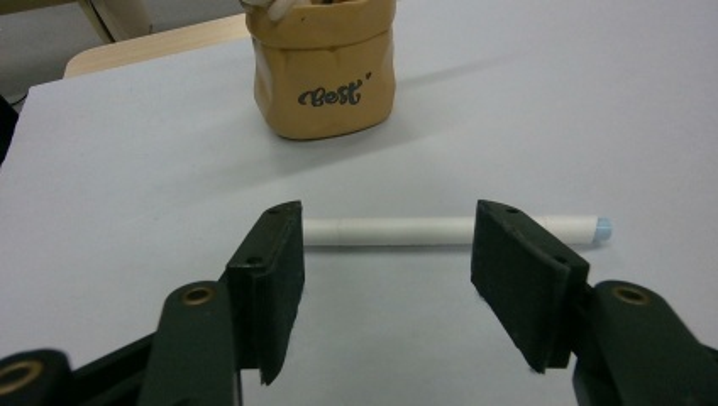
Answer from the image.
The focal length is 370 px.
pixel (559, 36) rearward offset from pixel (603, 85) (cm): 4.0
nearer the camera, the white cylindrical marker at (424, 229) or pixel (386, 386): pixel (386, 386)
